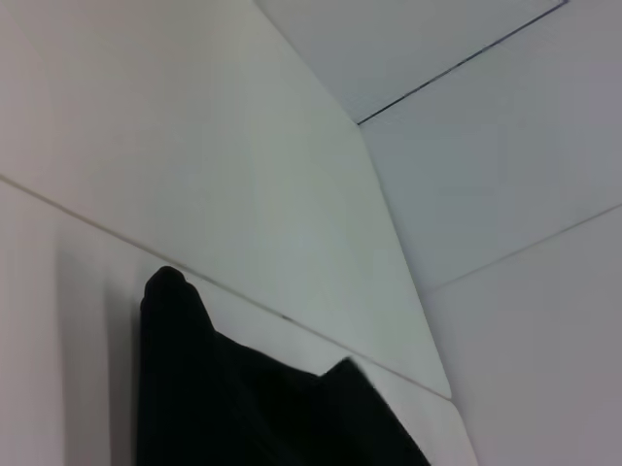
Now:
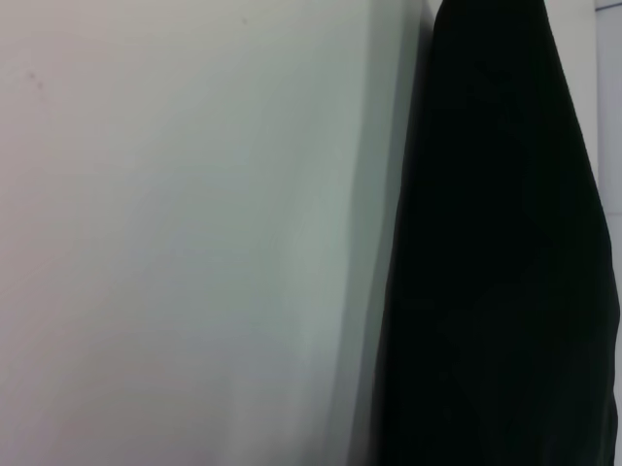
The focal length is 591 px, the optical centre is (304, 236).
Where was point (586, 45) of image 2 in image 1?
[356, 172]
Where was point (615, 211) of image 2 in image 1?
[432, 294]
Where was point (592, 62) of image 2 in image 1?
[368, 180]
